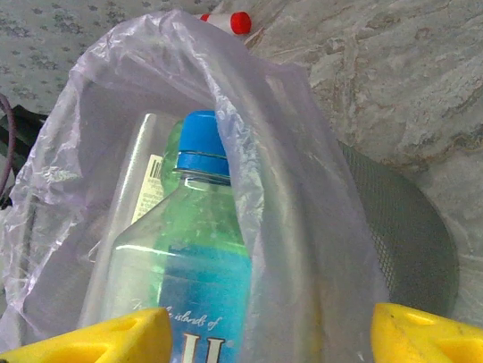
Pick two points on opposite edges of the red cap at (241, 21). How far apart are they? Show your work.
Actual size: about 3.1 cm
Opposite edges: (241, 12), (241, 34)
Size in the image = 34 - 12 = 22 px
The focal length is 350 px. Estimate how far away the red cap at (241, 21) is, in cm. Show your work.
Depth = focal length * actual size / size in the image = 350 * 3.1 / 22 = 49.3 cm
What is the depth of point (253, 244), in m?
0.095
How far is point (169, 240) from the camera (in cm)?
11.8
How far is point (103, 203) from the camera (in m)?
0.255
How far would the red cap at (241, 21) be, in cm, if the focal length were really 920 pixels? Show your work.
Depth = focal length * actual size / size in the image = 920 * 3.1 / 22 = 129.6 cm
